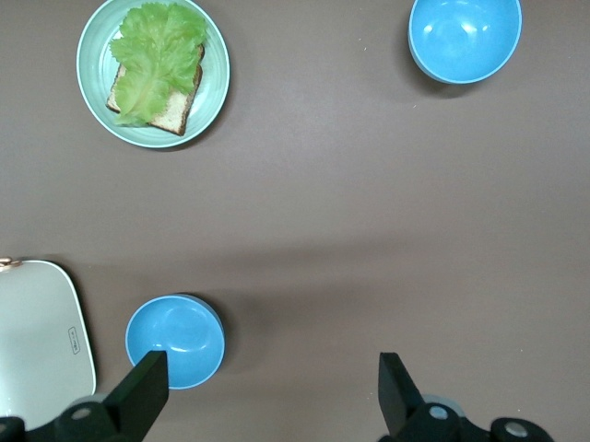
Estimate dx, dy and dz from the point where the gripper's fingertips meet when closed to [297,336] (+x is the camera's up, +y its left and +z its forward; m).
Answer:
(-0.107, -0.010, 0.375)

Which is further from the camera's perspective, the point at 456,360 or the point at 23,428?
the point at 456,360

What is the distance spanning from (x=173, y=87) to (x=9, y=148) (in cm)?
26.3

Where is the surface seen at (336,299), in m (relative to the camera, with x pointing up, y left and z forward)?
(-0.111, -0.058, 0.530)

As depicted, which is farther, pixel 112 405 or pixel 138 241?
pixel 138 241

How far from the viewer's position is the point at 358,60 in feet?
1.582

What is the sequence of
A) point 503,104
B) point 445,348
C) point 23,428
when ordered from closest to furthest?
1. point 23,428
2. point 503,104
3. point 445,348

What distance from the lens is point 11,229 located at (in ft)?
1.714

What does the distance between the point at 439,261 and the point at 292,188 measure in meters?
0.239

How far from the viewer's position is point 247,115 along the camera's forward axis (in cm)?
49.5

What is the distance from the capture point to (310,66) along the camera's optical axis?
485 millimetres

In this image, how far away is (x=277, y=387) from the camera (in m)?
0.552

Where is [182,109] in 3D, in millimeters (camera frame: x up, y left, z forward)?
(155, 153, 475)

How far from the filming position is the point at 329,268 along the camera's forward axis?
524 mm

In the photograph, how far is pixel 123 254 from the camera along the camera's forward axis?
1.725 ft

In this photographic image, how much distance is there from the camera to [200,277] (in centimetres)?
52.9

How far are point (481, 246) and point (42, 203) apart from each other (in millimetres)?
642

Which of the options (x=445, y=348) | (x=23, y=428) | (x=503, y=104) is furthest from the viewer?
(x=445, y=348)

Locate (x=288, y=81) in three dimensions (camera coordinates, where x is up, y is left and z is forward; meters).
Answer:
(0.197, 0.013, 0.488)

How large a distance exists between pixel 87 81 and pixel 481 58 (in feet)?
1.702

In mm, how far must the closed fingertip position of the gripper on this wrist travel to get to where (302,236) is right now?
357

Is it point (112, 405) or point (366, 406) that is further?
point (366, 406)

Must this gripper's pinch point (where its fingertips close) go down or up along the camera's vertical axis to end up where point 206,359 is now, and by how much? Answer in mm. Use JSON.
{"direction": "down", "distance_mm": 133}

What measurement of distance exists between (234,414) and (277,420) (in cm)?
6.7

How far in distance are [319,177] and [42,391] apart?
1.467ft

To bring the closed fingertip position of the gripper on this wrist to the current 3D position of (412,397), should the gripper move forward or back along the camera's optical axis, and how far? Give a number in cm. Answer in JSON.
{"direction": "back", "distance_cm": 5.0}

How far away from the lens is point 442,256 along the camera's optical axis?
0.518m
